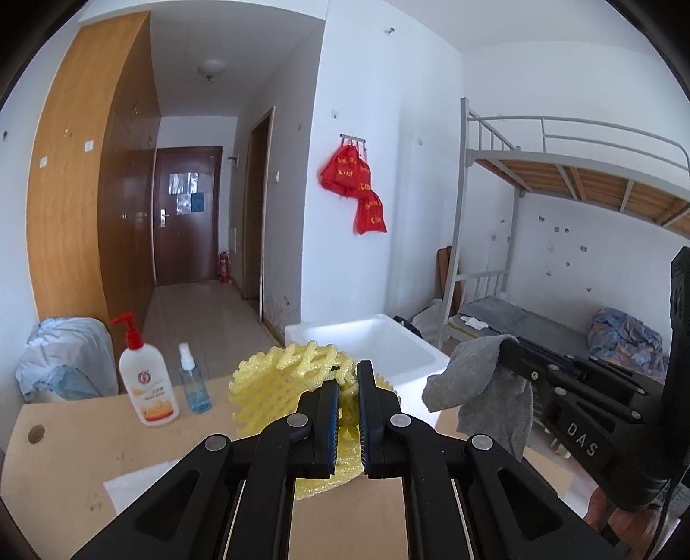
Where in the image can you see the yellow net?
(280, 374)

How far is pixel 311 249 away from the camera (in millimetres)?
1613

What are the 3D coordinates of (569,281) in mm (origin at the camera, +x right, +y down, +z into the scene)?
(1762, -153, 1546)

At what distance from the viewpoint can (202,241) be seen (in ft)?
11.069

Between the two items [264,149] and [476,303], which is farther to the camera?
[264,149]

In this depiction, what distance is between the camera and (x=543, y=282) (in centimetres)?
174.2

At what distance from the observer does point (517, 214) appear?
6.018 ft

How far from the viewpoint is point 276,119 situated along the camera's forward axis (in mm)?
1778

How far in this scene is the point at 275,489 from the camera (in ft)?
0.163

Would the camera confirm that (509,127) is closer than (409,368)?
No

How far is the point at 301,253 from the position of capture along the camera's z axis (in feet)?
5.296

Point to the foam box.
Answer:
(424, 359)

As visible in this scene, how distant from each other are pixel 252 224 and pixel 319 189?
1413 mm

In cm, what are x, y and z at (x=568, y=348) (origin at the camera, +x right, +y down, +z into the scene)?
(141.5, 30.6, 123.5)

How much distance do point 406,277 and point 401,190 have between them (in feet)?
2.360

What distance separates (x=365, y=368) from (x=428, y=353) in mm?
250

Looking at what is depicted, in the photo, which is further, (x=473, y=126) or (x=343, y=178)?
(x=473, y=126)

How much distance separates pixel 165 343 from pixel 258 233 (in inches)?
58.40

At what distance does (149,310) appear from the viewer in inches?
94.38
